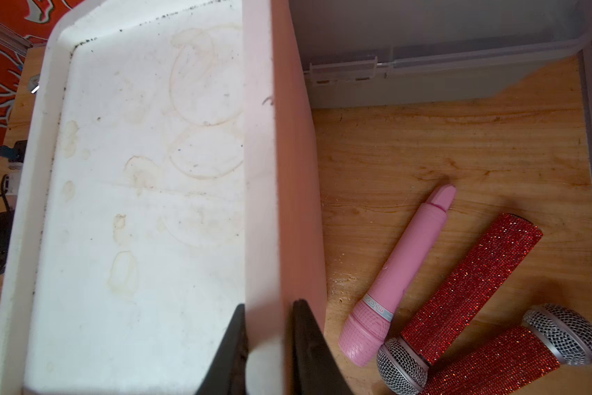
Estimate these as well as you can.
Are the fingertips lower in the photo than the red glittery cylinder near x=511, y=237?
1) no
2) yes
2
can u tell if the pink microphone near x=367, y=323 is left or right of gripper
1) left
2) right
2
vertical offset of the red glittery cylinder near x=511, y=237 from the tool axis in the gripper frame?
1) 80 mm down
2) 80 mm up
1
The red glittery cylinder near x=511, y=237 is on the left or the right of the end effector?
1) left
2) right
2
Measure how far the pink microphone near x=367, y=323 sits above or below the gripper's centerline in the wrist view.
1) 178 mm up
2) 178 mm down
2
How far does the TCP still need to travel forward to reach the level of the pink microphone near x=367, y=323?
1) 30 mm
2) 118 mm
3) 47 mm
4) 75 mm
2
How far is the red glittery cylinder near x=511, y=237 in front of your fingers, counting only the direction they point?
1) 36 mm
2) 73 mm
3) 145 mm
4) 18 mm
3
